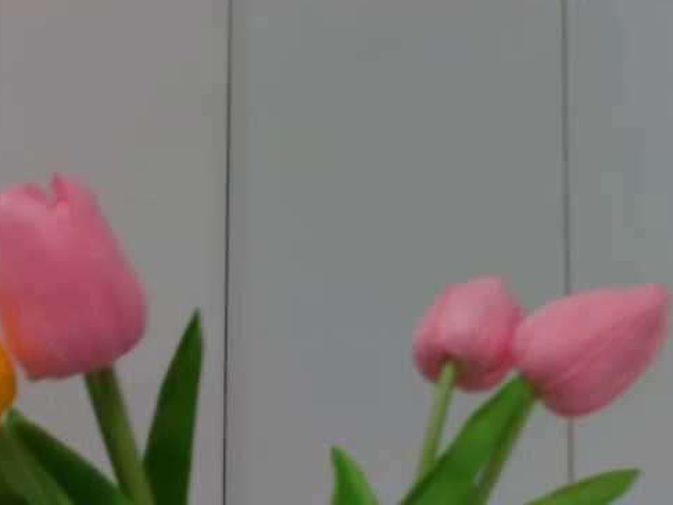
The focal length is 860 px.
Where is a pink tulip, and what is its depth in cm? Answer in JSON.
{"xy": [583, 348], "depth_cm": 25.0}
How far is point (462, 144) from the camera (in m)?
0.62
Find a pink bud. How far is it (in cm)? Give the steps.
Position in the image: (469, 325)
Opposite edges: (422, 320), (511, 341)
Apparent span = sqrt((511 - 422)**2 + (341 - 320)**2) = 91 px
Actual span ~ 3.0 cm
Depth = focal length * actual span / apparent span = 860 * 3.0 / 91 = 28.4 cm
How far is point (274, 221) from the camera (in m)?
0.77
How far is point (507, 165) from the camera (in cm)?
59.1
